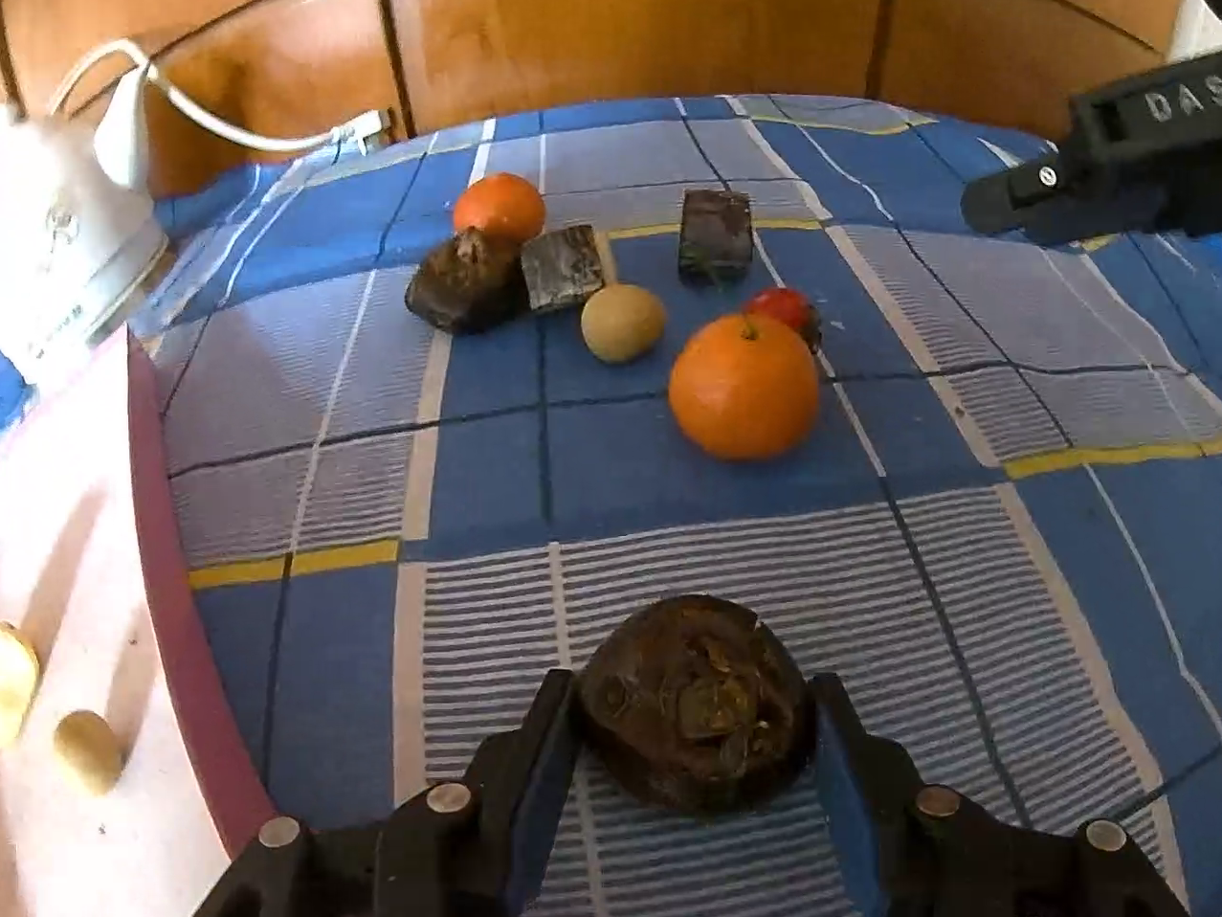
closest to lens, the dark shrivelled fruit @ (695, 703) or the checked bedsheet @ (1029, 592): dark shrivelled fruit
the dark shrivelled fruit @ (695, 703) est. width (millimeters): 40
